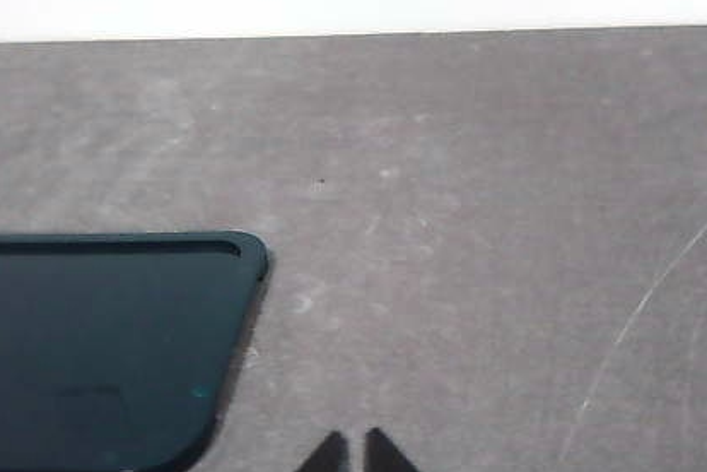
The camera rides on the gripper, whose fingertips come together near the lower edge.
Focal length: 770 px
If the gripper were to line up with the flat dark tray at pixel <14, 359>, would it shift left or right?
left
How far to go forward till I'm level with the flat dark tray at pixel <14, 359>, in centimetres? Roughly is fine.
19 cm
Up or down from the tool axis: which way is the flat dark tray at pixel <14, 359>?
down
